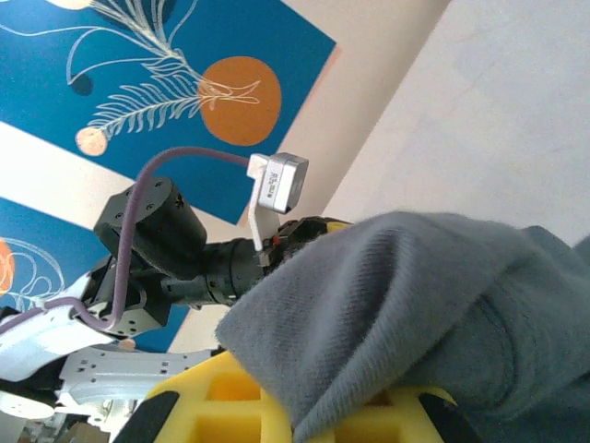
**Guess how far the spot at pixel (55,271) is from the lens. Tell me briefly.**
Looks like 681 mm.

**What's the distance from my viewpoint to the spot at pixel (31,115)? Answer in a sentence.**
The camera is 589 mm from the spot at pixel (31,115).

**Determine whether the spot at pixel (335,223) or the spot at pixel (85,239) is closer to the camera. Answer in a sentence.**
It looks like the spot at pixel (335,223) is nearer.

